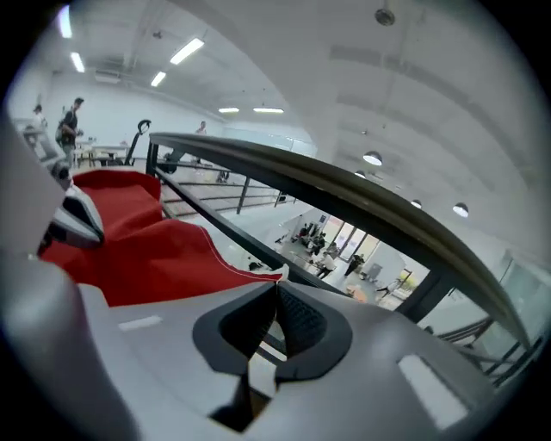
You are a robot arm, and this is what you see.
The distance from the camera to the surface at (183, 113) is 395.0 cm.
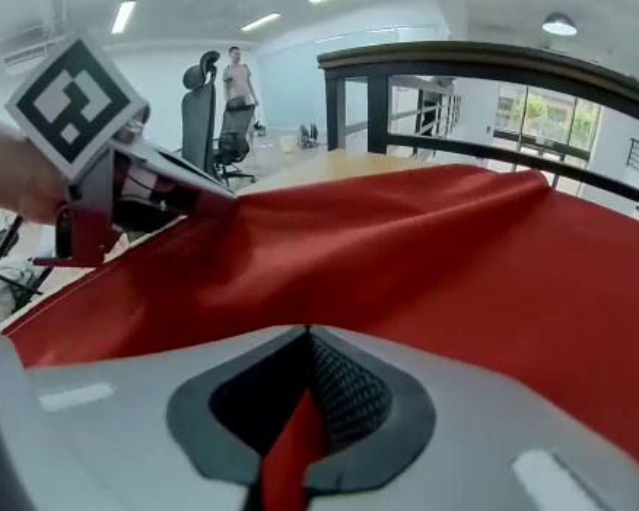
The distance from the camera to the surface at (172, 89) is 367.6 cm.
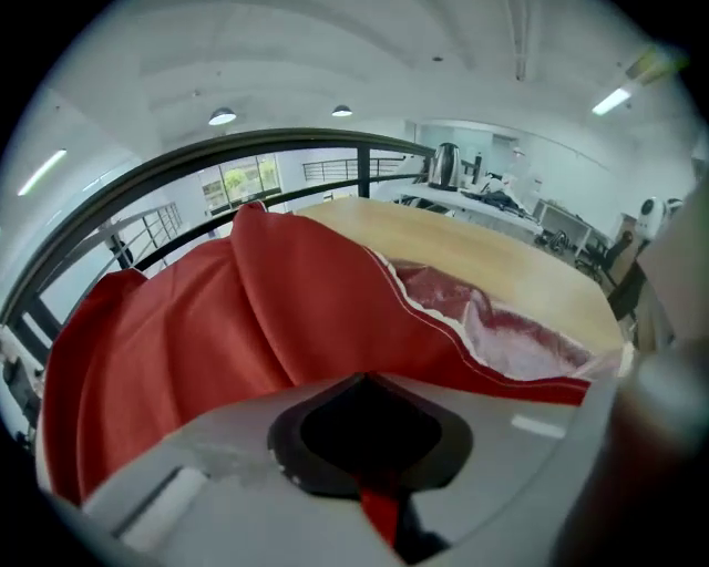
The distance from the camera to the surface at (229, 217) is 43.2 cm.
